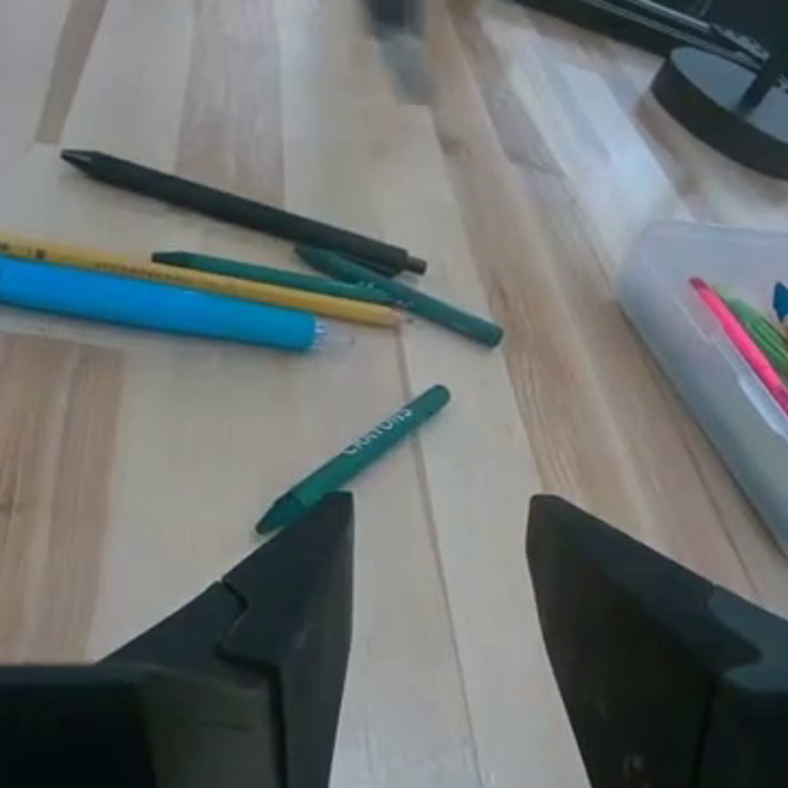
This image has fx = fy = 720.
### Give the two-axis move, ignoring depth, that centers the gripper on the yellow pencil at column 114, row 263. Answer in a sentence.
97 mm to the left and 15 mm up should do it.

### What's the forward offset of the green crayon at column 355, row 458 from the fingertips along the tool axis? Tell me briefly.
103 mm forward.

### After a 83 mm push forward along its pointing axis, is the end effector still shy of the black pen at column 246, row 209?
yes

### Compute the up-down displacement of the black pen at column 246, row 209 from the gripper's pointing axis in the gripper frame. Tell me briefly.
Estimate: 28 mm up.

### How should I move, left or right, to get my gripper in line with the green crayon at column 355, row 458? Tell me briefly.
Left for the green crayon at column 355, row 458.

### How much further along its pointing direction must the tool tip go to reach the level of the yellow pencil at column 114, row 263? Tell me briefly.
Still 141 mm.

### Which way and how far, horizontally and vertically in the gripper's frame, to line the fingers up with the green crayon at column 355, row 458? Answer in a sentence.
The in-plane displacement from the gripper axis to the green crayon at column 355, row 458 amounts to 17 mm to the left and 38 mm down.

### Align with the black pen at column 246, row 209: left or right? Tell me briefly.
Left!

